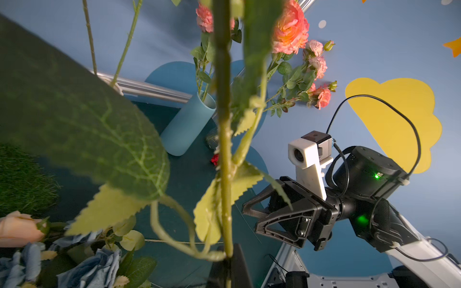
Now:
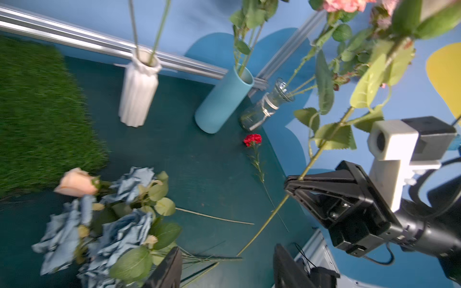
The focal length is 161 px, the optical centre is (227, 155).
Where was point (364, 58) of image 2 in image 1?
[303, 87]
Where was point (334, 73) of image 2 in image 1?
[282, 98]
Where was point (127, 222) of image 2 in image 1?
[89, 266]
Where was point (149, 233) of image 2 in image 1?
[118, 274]
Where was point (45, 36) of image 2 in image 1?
out of view
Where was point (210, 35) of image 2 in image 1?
[171, 63]
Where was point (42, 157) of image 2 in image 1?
out of view
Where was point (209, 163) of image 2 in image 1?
[178, 187]
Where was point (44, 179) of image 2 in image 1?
out of view
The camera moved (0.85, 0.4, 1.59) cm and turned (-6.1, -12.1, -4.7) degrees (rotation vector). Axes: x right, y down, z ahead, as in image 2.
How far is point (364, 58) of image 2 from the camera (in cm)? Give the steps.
In image 1: (303, 87)
Lens distortion: small, but non-square pixels can throw off triangulation
Depth by eye ≈ 46.9 cm
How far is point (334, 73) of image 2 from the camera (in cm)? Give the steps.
In image 1: (282, 98)
Lens distortion: small, but non-square pixels can throw off triangulation
Depth by eye ≈ 52.1 cm
